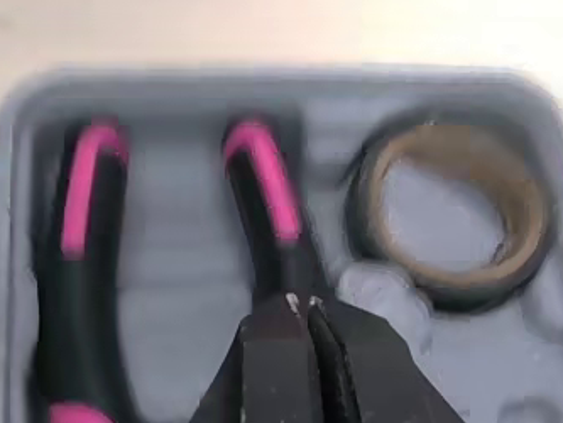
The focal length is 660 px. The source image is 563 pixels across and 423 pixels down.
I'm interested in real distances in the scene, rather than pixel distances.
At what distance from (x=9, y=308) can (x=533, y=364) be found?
0.332 ft

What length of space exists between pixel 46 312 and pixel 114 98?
47mm

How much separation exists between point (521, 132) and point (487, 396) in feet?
0.20

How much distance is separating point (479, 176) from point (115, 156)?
79mm

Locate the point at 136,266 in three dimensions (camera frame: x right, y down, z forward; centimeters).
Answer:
(-2.9, 1.1, 13.2)

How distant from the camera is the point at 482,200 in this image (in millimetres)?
151

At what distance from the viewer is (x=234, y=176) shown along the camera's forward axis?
137 mm

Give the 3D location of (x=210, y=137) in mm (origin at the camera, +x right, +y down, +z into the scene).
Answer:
(-16, -16, 145)

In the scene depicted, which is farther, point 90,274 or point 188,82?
point 188,82

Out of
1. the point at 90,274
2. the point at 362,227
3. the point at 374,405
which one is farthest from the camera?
the point at 362,227

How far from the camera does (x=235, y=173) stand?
136 mm

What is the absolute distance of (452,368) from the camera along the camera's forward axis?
0.425ft

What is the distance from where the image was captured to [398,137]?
0.475 ft

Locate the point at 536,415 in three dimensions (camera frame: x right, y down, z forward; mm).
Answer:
(50, 40, 128)

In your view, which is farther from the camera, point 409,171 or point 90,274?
point 409,171

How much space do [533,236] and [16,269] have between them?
103mm

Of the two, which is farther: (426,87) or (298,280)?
(426,87)

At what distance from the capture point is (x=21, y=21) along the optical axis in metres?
0.16

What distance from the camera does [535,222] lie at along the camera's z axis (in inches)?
5.55

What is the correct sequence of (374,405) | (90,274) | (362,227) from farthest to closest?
(362,227) → (90,274) → (374,405)

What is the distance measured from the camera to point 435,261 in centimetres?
13.9

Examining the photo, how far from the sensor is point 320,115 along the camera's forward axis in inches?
5.60

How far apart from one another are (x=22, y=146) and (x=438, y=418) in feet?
0.31
